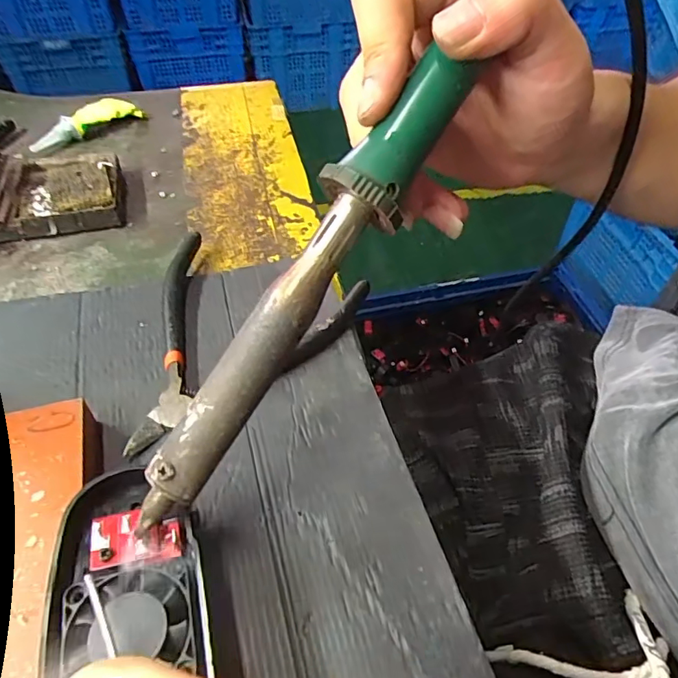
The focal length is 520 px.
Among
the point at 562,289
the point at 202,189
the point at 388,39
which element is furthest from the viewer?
the point at 562,289

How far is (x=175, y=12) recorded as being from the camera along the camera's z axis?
5.139 ft

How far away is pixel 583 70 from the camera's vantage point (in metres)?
0.187

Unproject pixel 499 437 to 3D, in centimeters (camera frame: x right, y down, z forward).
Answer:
(10.9, 6.7, 35.2)

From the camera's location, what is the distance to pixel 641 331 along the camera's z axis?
390 mm

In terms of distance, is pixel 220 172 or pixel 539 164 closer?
pixel 539 164

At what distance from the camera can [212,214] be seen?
1.213ft

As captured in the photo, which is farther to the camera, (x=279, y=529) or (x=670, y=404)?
(x=670, y=404)

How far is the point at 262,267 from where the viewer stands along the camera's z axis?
1.081 feet

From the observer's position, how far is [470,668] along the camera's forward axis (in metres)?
0.189

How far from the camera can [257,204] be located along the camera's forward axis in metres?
0.379

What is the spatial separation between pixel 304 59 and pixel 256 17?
0.202 m

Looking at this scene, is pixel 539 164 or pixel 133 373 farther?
pixel 133 373

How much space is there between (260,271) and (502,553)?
233 mm

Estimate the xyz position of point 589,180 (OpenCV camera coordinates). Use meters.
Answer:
(0.131, -0.083, 0.270)

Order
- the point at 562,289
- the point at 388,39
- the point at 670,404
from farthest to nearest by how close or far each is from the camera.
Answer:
the point at 562,289 > the point at 670,404 > the point at 388,39

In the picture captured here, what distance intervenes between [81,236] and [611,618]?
383 mm

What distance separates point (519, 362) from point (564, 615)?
0.181 metres

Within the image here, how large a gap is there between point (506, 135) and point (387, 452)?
5.86 inches

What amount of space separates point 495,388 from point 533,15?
259 mm

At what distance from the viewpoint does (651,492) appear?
0.287 metres

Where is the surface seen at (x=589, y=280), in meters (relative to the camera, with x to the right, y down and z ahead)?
(0.501, -0.117, 1.036)

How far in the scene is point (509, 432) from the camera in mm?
355
